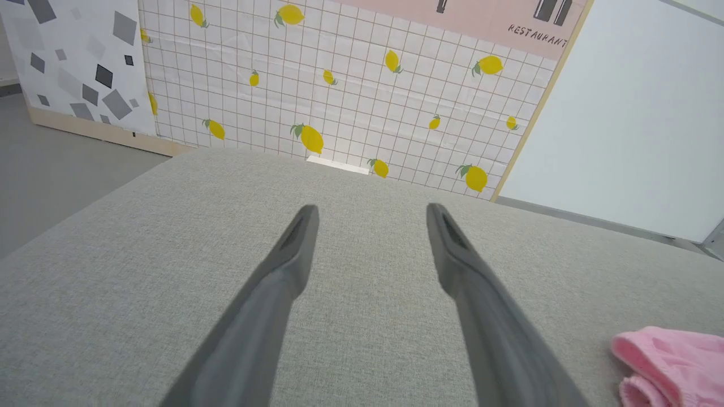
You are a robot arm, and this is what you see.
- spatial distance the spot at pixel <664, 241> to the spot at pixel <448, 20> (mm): 1455
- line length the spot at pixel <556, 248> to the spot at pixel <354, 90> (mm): 697
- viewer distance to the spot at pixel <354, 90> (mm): 869
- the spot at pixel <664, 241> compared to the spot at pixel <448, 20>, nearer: spot at pixel <448, 20>
